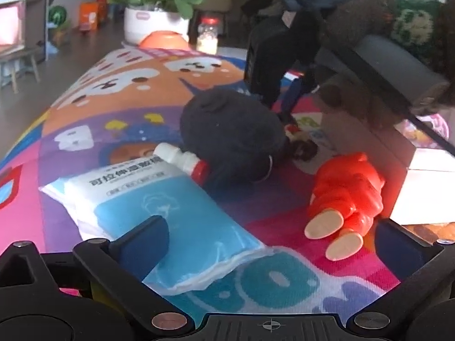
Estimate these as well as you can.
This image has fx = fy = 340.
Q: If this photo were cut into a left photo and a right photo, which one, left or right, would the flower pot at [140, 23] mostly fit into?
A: Left.
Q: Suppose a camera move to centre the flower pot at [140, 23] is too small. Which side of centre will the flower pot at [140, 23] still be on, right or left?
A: Left.
